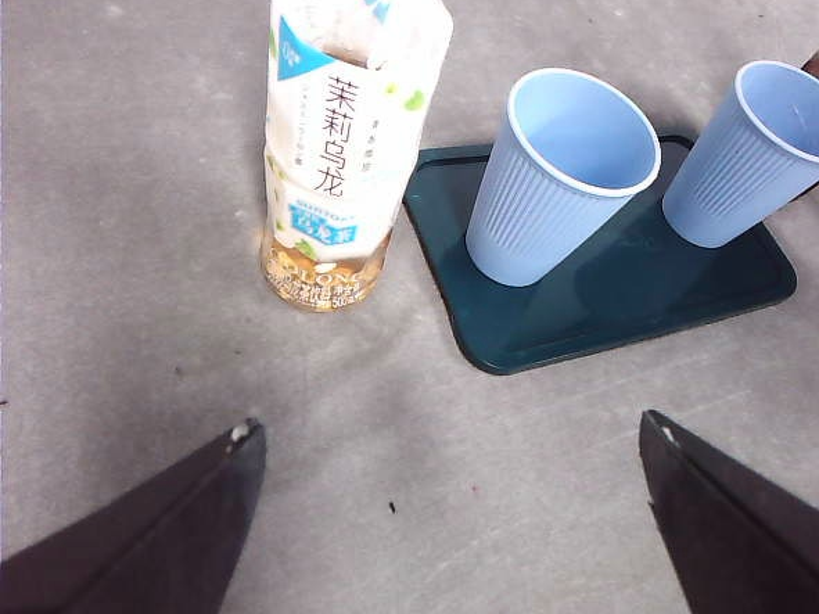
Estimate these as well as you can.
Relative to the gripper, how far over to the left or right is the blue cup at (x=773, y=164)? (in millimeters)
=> right 192 mm
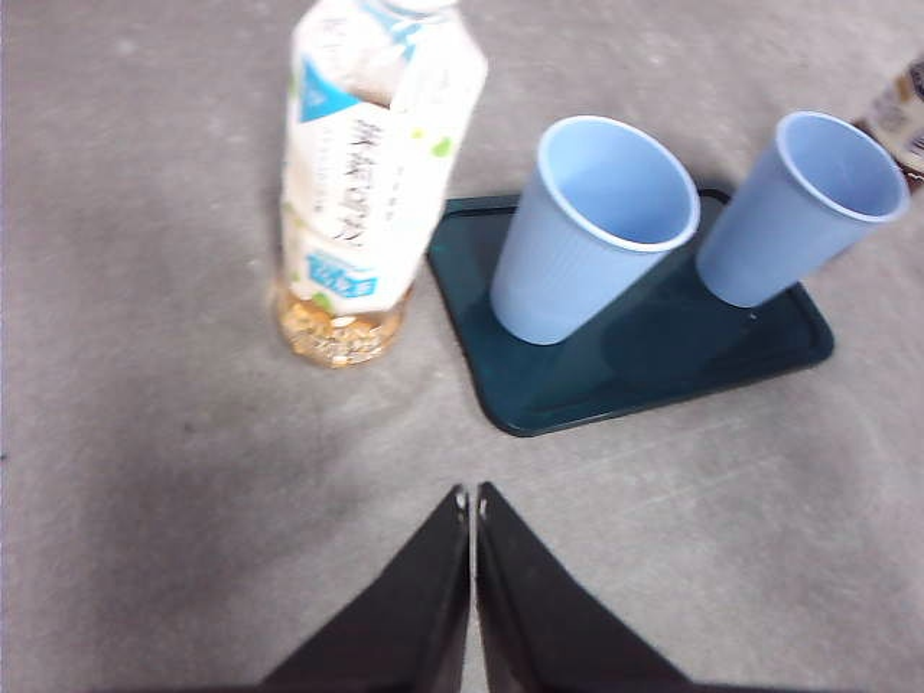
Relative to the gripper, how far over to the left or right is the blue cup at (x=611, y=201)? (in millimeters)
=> right 77 mm
